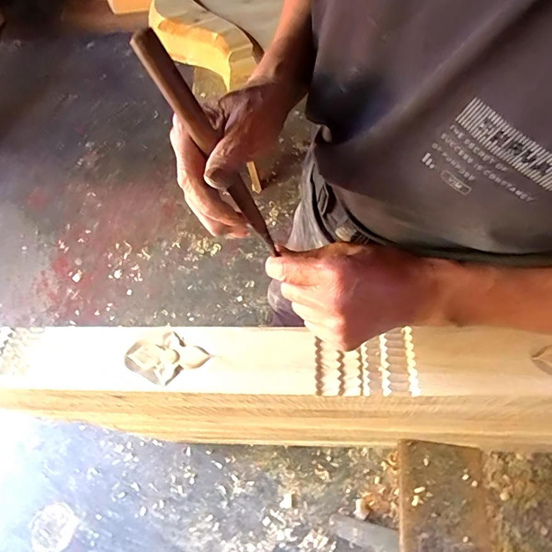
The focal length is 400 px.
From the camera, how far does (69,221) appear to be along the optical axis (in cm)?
180.8

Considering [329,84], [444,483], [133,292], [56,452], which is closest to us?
[329,84]

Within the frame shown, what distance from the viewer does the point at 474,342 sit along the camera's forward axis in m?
0.394

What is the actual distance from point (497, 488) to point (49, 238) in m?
1.939

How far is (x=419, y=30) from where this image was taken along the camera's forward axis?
0.238m

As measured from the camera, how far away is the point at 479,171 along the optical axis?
0.797ft

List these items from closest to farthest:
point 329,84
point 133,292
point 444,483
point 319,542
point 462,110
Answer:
point 462,110 < point 329,84 < point 444,483 < point 319,542 < point 133,292

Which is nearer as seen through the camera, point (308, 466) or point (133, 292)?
point (308, 466)

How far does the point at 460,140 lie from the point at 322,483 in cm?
121.8

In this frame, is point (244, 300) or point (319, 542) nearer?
point (319, 542)

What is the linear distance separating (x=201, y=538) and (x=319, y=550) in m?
0.343

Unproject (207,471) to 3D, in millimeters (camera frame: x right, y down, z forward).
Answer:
(-213, 610, 1245)

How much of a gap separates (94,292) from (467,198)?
1.588 metres

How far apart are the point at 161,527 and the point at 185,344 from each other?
102.5 centimetres

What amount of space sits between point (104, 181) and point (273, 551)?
5.545 feet

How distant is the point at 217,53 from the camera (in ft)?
5.062

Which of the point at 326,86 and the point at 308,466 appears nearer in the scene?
the point at 326,86

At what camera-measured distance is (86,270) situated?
1.666 metres

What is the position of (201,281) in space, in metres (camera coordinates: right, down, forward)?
(-0.299, 0.024, 1.597)

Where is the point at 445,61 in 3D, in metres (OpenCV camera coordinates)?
(0.092, -0.117, 0.218)

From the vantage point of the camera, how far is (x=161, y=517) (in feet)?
3.906

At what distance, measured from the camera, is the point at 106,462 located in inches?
50.14

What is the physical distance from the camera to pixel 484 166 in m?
0.239
